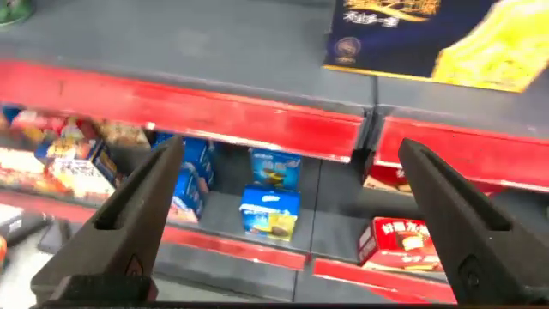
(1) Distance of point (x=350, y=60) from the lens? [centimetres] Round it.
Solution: 22 centimetres
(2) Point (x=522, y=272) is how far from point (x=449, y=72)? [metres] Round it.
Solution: 0.19 metres
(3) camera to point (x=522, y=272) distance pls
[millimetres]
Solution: 66 millimetres
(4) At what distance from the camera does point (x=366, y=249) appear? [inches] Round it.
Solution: 20 inches
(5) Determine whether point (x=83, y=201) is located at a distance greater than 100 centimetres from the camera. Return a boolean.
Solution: false
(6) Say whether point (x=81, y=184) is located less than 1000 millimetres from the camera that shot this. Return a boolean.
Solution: true
